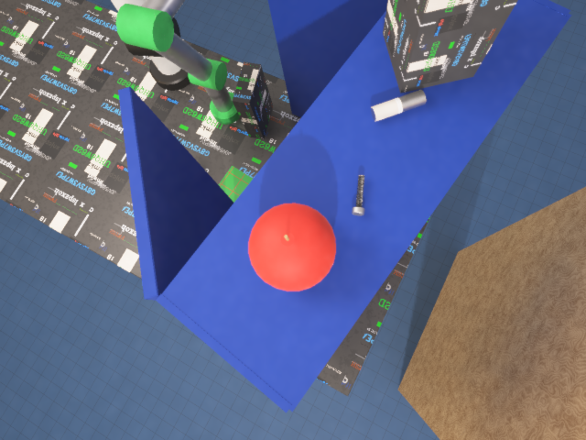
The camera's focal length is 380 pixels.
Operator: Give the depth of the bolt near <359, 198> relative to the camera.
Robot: 34.9cm
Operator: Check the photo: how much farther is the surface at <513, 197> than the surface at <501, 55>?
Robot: 126.9cm
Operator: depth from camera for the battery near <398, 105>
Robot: 36.1cm
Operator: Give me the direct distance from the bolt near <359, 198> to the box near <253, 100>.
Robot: 52.2cm
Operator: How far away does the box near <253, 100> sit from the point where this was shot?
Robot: 79.6cm
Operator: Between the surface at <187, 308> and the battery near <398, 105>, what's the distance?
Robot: 27.1cm
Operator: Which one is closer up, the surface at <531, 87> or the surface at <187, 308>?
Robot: the surface at <187, 308>
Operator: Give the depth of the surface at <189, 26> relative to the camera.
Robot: 203.6cm
